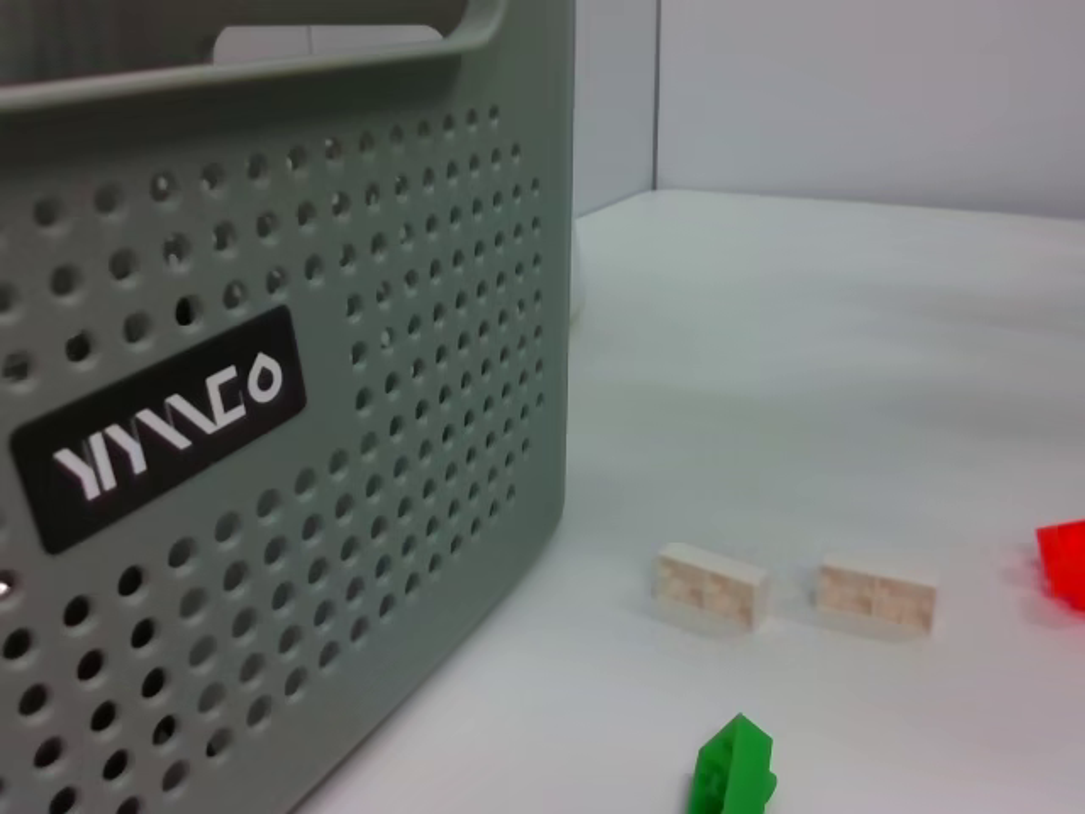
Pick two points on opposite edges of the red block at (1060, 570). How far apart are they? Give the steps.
Real size ≈ 2.2 cm
Endpoints: (1060, 524), (1060, 597)
Size in the image = 597 - 524 = 73 px
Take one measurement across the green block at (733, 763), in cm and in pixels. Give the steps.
Real size ≈ 1.7 cm
Endpoints: (697, 763), (768, 763)
Size in the image = 768 - 697 = 71 px
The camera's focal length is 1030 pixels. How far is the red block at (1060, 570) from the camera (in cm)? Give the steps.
Depth = focal length * real size / size in the image = 1030 * 2.2 / 73 = 31.0 cm
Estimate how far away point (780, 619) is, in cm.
29.5
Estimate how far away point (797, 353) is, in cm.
49.6
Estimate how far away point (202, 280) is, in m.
0.173
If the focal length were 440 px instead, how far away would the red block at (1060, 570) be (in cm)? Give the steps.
Depth = focal length * real size / size in the image = 440 * 2.2 / 73 = 13.3 cm
